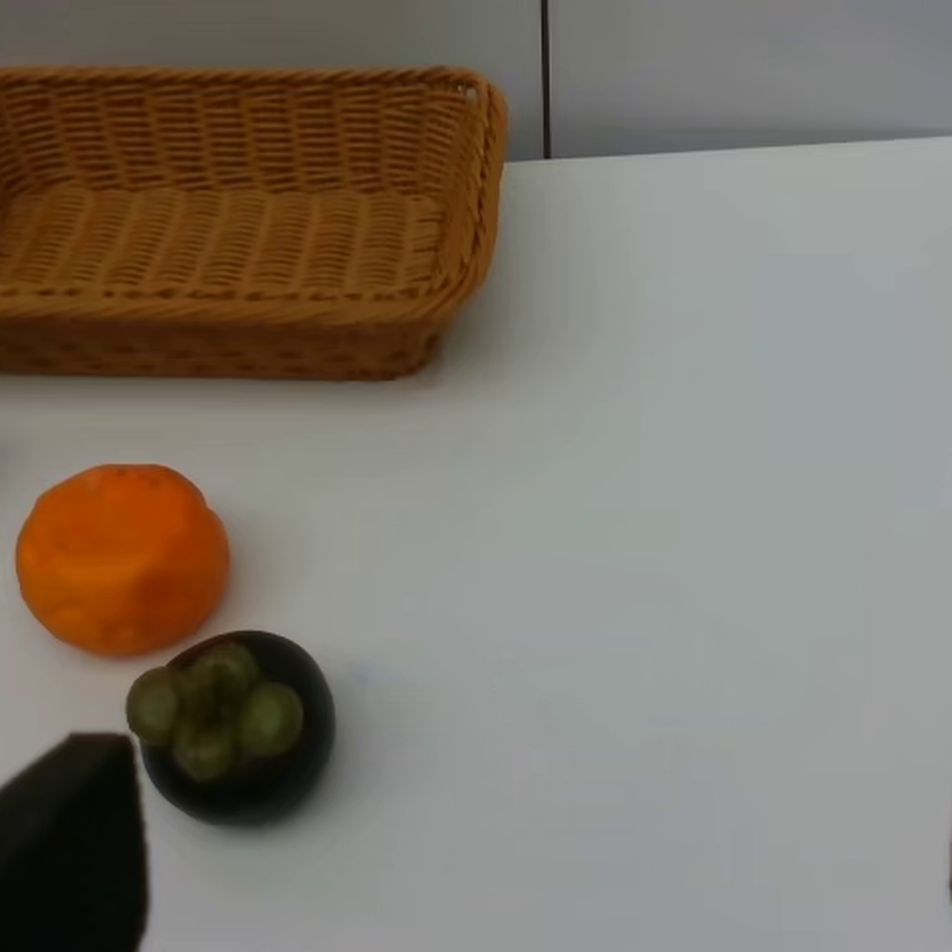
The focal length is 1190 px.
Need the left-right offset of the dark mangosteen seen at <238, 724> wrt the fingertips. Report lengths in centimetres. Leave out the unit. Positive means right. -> -9
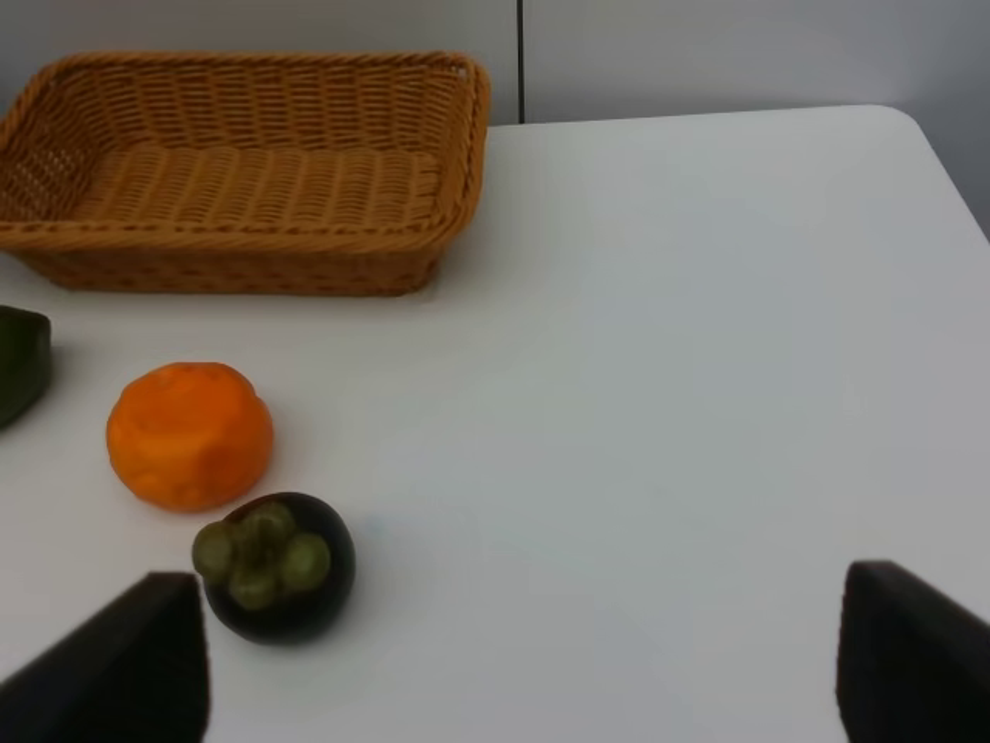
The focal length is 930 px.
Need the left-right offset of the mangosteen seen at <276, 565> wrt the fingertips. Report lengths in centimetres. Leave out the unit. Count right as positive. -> -9
